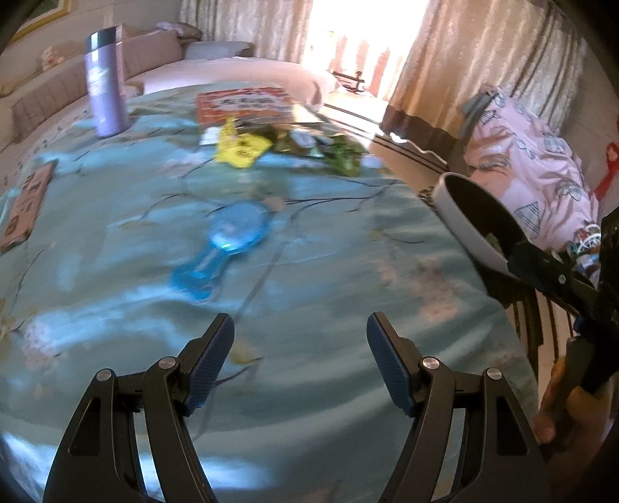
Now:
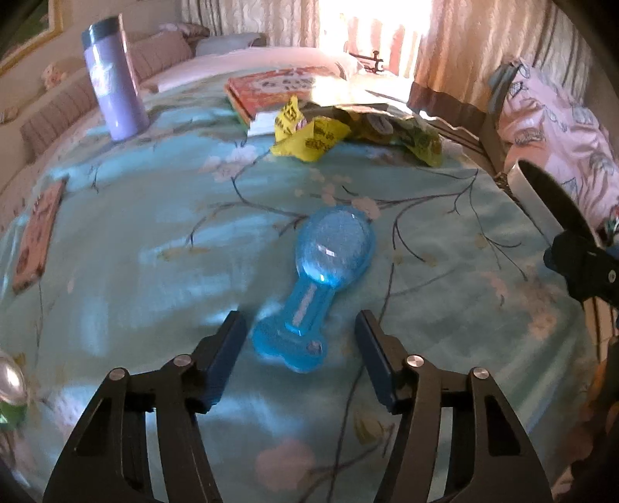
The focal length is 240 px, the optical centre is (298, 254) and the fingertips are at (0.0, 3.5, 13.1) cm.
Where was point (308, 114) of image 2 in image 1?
[242, 131]
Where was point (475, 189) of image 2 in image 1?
[385, 195]
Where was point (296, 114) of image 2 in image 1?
[233, 131]
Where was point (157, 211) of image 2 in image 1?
[124, 195]
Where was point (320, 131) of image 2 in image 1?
[246, 144]
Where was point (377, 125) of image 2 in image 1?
[299, 141]
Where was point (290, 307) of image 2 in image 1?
[197, 261]
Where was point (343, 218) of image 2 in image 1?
[247, 208]
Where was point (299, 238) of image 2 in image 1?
[214, 219]
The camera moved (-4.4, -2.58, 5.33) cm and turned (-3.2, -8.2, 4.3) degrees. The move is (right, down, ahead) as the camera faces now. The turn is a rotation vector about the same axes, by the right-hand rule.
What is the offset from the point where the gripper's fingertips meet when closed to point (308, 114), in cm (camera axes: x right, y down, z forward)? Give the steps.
Match in image 1: (242, 131)
Lens distortion: too large to triangulate
Estimated depth ≈ 15.3 cm
Right of the camera ≈ 0.8 cm
Down from the camera ≈ -10.2 cm
From the fingertips = (right, down, depth) - fingertips = (0.8, -10.2, 15.3) - (0.0, 3.5, 13.1) = (0.8, -13.7, 2.2) cm
Between the fingers? no
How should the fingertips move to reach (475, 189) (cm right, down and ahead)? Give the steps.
Match in image 1: (385, 195)
Lens distortion: too large to triangulate
Estimated depth ≈ 18.3 cm
Right of the camera ≈ 17.6 cm
Down from the camera ≈ -6.5 cm
From the fingertips = (right, down, depth) - fingertips = (17.6, -6.5, 18.3) - (0.0, 3.5, 13.1) = (17.6, -10.0, 5.2) cm
Between the fingers? no
